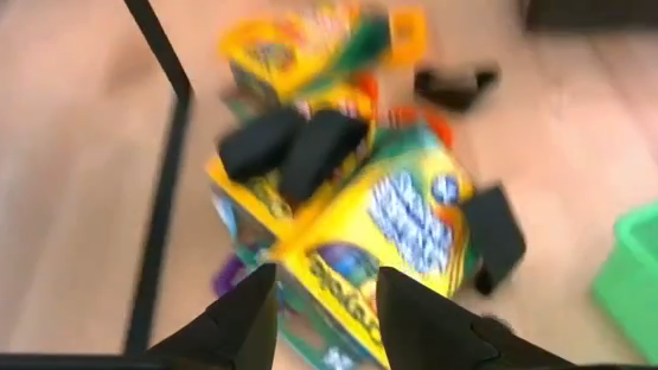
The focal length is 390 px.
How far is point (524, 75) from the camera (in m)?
0.26
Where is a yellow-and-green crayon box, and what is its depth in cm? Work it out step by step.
Location: (391, 223)
Opposite edges: (341, 191), (454, 292)
Apparent size = √((454 − 341)² + (292 − 191)²) = 152 px
True size ≈ 6.8 cm
Depth = focal length × true size ÷ apparent size = 390 × 6.8 ÷ 152 = 17.4 cm
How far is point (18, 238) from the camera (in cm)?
25.8
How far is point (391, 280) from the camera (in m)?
0.10
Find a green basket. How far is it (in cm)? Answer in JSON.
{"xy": [628, 286], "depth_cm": 16.2}
